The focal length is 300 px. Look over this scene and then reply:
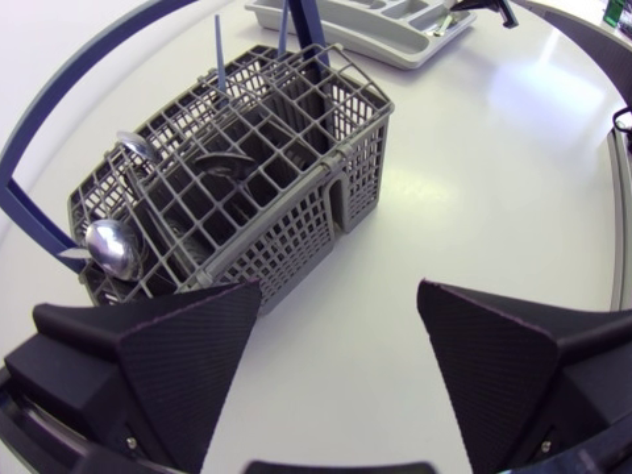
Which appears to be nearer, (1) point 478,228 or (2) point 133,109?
(1) point 478,228

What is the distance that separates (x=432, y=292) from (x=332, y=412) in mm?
168

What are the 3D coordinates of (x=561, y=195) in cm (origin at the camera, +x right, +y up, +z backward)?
(27.8, 4.2, -25.3)

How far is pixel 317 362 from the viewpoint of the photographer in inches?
8.86

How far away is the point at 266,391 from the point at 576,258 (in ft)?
1.062

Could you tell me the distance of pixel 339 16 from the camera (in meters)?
0.412

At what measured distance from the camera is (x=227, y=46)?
452 mm

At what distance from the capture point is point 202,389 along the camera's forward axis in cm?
6.8

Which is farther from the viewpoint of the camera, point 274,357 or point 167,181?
point 274,357

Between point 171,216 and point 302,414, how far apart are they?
0.175m

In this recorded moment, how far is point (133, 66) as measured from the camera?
49.0 cm

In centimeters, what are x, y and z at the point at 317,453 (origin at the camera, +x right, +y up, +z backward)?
(-0.2, -17.3, -19.3)

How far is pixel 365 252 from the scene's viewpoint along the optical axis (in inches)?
10.21

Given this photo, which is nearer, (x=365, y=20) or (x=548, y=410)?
(x=548, y=410)

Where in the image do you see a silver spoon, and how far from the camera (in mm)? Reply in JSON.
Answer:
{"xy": [111, 246], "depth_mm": 124}

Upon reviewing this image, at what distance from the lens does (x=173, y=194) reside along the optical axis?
0.156 meters

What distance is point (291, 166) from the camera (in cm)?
15.8

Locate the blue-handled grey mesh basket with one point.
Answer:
[324,178]

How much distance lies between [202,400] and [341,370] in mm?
172
